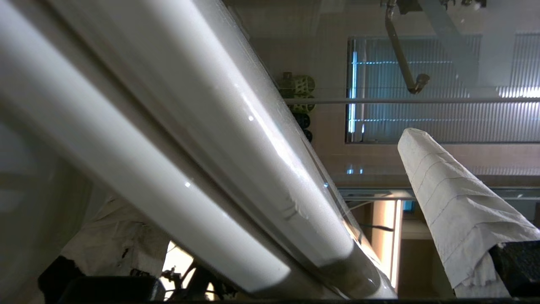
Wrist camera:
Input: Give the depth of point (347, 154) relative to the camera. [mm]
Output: around 1623 mm
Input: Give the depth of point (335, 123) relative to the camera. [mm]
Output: around 1622 mm
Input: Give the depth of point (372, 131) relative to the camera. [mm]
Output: around 1607 mm
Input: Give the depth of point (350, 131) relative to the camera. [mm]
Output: around 1617 mm
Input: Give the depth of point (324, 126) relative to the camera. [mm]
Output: around 1630 mm
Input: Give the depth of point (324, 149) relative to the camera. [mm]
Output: around 1634 mm
